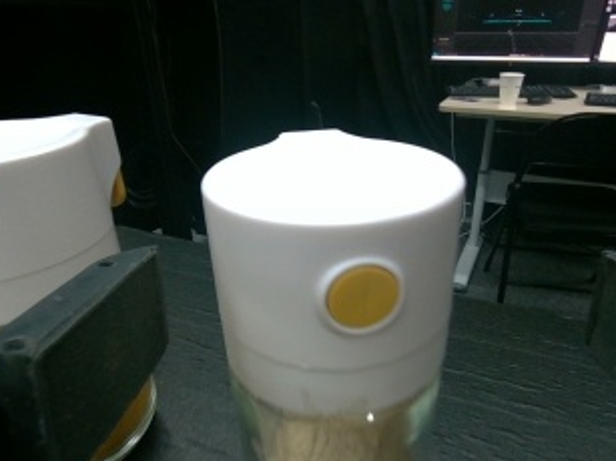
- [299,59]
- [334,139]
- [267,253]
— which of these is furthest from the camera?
[299,59]

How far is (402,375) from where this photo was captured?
9.9 cm

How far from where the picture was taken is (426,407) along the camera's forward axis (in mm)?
113

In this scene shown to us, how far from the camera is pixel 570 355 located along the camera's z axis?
228 mm

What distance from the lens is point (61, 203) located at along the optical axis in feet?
0.456

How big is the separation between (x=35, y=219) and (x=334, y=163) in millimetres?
91

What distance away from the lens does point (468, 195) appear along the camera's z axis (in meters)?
2.040

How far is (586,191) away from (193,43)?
1.495m

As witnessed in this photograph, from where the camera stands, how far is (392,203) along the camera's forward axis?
9.0 centimetres

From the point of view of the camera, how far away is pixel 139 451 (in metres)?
0.189

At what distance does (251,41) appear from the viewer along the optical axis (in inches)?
59.71

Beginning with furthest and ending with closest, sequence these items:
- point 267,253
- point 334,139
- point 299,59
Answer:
point 299,59, point 334,139, point 267,253

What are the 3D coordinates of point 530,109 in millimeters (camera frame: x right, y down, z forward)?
(704, -384, 1336)

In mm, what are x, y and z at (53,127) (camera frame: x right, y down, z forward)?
(-89, -36, 159)

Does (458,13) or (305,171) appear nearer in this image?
(305,171)

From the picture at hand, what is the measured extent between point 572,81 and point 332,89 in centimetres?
92.4

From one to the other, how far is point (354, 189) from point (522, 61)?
1.827m

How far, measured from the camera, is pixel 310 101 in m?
1.575

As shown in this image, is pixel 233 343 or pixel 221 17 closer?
pixel 233 343

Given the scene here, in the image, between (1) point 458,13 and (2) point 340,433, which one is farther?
(1) point 458,13

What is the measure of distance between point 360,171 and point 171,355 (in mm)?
182

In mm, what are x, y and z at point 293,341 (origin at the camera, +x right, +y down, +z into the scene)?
(-3, 24, 94)

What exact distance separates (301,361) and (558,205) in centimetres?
153.9
